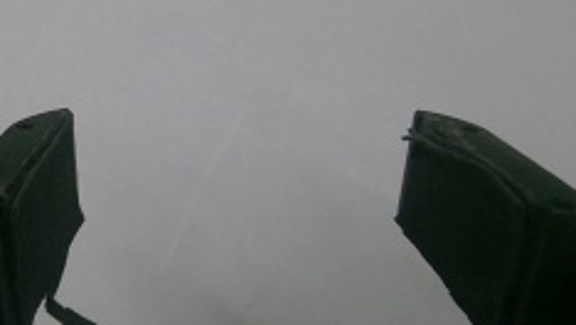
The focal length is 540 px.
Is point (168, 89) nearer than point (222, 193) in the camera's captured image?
No

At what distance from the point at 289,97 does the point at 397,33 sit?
2.13 inches

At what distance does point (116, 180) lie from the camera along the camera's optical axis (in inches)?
6.69

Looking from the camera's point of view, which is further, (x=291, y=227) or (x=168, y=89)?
(x=168, y=89)

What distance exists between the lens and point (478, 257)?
84mm

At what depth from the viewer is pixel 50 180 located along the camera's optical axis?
8.3 cm

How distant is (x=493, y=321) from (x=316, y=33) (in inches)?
6.06

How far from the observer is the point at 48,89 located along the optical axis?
0.644 feet

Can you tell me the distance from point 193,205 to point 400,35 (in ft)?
0.353

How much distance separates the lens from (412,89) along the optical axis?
0.644ft

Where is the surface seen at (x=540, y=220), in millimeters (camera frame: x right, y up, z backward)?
(31, -7, -73)

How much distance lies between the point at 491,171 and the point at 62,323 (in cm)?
11.5

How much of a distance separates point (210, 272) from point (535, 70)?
13.5cm

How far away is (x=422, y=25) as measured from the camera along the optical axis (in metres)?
0.218

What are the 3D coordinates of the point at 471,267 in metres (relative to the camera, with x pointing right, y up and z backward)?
(0.027, -0.016, -0.086)

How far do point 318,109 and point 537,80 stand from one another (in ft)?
0.249

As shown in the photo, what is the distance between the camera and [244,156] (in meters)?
0.177

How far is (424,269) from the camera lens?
0.154 meters

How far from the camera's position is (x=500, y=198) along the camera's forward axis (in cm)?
7.8

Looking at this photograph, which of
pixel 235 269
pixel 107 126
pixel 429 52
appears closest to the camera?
pixel 235 269

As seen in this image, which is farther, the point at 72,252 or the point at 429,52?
the point at 429,52

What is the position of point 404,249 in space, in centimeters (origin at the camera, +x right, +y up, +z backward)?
(3.1, -2.4, -15.7)

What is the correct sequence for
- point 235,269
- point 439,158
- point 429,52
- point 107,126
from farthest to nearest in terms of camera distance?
1. point 429,52
2. point 107,126
3. point 235,269
4. point 439,158
